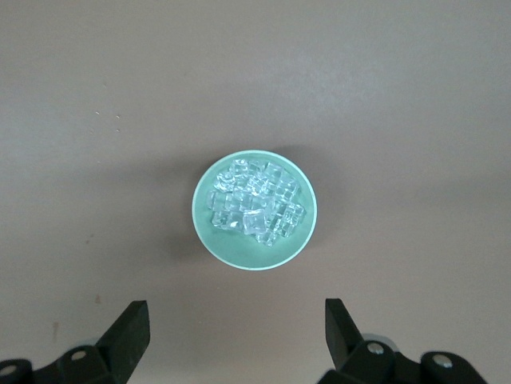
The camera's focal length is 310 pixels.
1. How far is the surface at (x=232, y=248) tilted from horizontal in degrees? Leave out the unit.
39
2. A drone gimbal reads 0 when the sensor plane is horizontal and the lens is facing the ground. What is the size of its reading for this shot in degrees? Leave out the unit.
13
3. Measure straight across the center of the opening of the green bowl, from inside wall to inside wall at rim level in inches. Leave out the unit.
5.0
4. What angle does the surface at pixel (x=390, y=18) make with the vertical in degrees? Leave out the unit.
90
